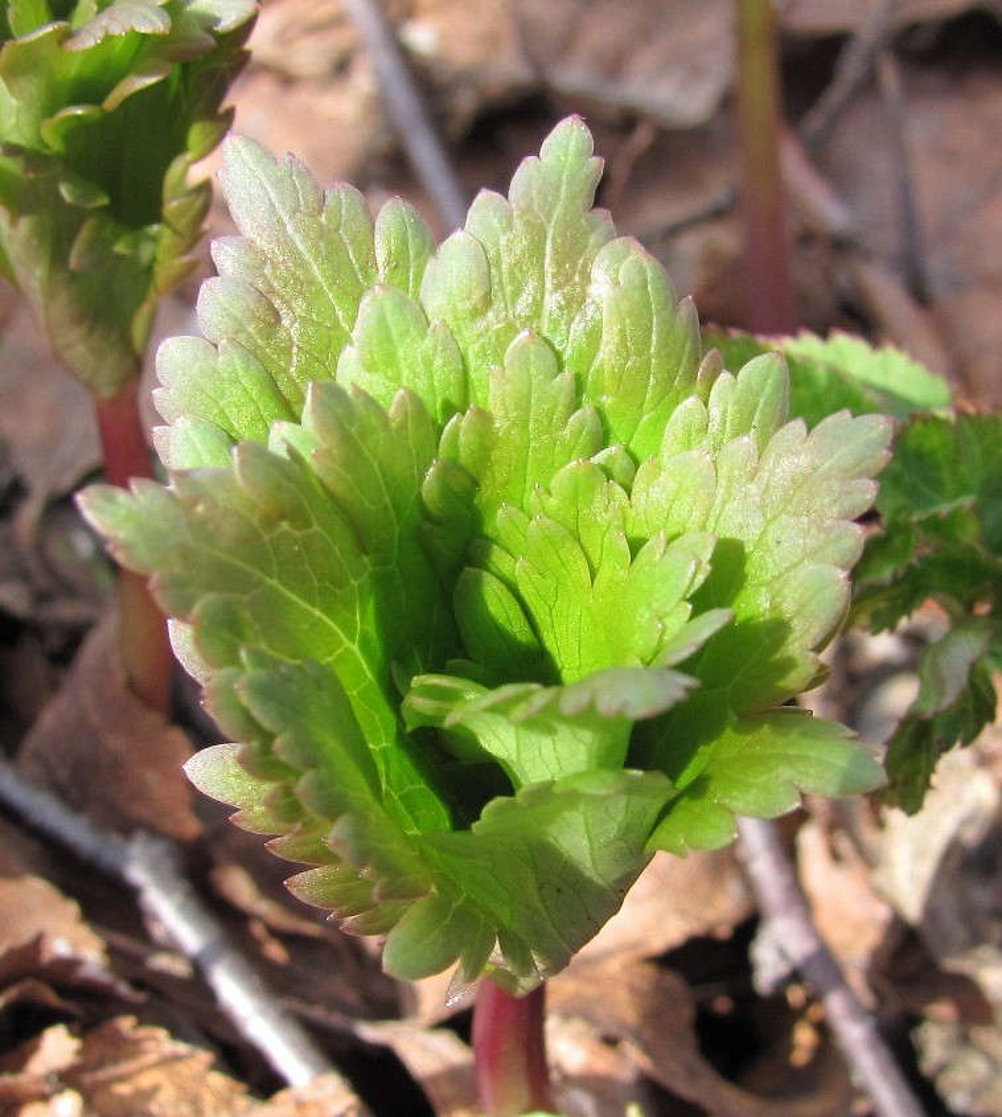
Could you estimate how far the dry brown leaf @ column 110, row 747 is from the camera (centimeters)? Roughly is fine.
15
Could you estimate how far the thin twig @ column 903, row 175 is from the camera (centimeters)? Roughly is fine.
21
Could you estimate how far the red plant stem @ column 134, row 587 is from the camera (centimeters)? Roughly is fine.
14
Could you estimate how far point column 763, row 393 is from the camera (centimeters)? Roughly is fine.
10
